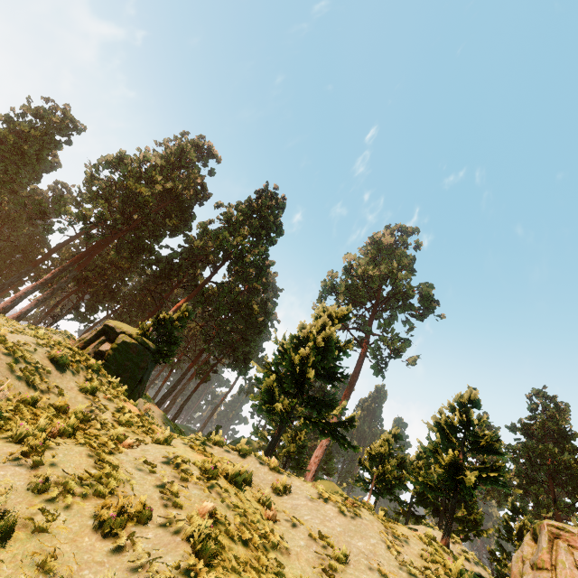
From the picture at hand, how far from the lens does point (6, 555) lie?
142 inches

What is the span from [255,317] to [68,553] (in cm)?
3885

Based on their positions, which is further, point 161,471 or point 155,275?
point 155,275

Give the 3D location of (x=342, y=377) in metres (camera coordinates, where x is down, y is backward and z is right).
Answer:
(5.35, -17.39, 3.23)

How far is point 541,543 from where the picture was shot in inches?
579

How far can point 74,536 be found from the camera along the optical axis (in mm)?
4305

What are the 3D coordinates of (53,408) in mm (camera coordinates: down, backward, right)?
(3384, -8172, -6652)

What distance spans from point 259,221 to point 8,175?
3682cm

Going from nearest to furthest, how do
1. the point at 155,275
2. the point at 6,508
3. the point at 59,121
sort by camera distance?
the point at 6,508, the point at 155,275, the point at 59,121

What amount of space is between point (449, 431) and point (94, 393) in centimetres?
1418

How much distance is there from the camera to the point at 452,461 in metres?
10.1

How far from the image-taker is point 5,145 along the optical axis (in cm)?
4291

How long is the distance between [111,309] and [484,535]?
56640 mm

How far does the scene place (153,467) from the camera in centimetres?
679

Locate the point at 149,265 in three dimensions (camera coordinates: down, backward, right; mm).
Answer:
(-3240, -39125, -18890)

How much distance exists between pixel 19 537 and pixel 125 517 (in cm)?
136

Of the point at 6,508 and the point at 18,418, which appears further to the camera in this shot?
the point at 18,418

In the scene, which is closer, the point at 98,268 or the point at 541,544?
the point at 541,544

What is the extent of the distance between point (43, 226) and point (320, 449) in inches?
2167

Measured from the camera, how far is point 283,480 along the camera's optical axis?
921 cm

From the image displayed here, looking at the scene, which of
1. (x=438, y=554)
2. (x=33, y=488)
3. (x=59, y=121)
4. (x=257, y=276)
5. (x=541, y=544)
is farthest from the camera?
(x=59, y=121)

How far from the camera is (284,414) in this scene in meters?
12.8

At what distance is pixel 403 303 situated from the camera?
50469 millimetres
